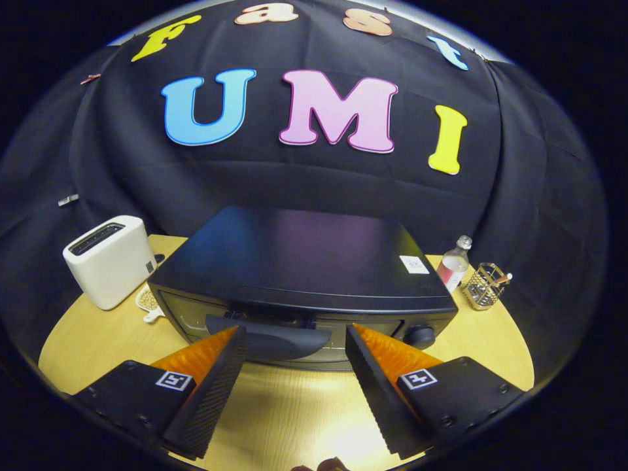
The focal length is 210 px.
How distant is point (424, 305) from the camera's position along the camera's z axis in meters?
0.175

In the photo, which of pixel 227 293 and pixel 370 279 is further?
pixel 370 279

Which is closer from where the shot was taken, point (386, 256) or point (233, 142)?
point (386, 256)

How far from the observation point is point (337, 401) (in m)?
0.201

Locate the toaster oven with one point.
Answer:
(303, 261)

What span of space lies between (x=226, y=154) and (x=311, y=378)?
2.199 ft

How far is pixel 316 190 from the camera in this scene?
2.177ft

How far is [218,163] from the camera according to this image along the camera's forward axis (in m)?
0.581

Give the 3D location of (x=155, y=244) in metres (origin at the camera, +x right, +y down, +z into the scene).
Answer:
(-0.470, 0.027, 0.512)

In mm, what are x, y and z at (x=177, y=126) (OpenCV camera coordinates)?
(-418, -406, 491)

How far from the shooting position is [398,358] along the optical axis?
0.296 ft

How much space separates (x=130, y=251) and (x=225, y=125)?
1.587ft

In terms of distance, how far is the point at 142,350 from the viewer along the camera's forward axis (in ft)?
0.698

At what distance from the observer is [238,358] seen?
0.350 feet

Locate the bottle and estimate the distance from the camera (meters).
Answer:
(453, 266), 0.374 meters

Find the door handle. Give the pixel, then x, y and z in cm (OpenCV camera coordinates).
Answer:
(269, 337), at (-3.3, 9.0, 14.6)

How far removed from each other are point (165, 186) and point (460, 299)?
0.928 meters

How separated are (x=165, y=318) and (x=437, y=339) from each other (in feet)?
1.640

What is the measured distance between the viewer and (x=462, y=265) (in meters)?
0.362

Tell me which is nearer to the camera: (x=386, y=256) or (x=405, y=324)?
(x=405, y=324)
